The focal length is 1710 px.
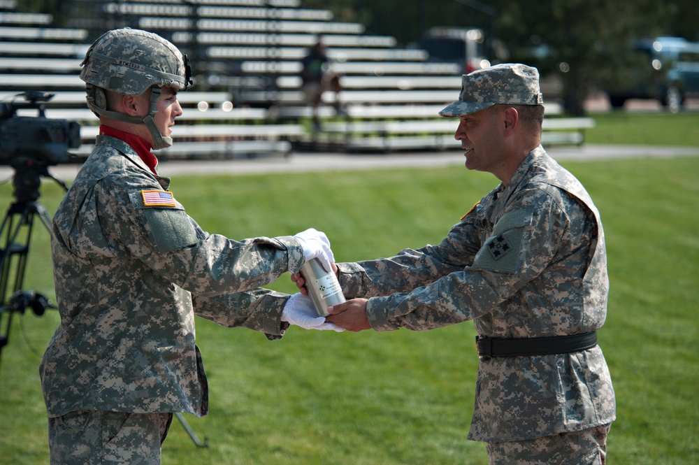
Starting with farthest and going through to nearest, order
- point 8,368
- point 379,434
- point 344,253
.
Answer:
point 344,253 > point 8,368 > point 379,434

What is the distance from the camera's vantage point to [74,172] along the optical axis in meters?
26.9

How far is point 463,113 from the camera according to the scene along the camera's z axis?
6746 mm

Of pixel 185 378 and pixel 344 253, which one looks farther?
pixel 344 253

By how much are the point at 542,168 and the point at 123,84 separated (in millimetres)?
1648

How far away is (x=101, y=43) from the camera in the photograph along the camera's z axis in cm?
635

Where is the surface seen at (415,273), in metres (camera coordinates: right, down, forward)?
(0.32, 0.20, 8.20)

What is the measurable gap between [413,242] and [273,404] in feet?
31.4

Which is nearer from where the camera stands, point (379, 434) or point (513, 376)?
point (513, 376)

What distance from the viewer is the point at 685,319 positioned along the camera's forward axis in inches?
679

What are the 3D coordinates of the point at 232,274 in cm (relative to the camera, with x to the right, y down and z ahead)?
(-43, 15, 624)

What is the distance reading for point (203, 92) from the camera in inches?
1401

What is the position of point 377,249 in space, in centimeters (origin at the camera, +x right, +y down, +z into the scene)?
(34, 22, 2128)

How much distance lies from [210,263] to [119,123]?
0.68m

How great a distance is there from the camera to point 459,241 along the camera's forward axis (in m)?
8.04

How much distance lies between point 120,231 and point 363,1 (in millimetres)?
49751

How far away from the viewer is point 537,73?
7020 mm

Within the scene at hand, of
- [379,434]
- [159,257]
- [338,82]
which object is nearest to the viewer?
[159,257]

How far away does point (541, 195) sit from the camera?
6.37 meters

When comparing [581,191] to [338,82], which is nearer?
[581,191]

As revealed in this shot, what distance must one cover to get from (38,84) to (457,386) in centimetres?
2002

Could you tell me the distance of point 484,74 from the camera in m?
6.79

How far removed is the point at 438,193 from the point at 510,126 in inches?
798
